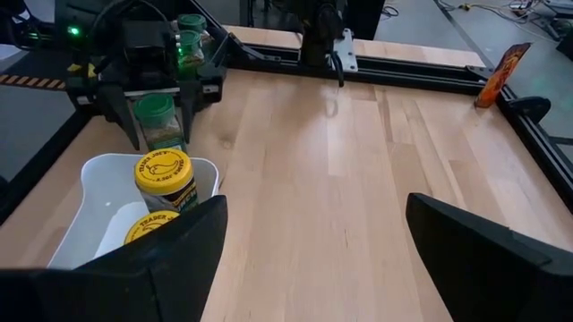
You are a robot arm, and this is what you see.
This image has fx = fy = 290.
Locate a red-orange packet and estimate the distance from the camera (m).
(x=501, y=72), 0.505 metres
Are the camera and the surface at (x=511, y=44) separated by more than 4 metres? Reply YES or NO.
NO
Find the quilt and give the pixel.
There isn't a quilt in this view.
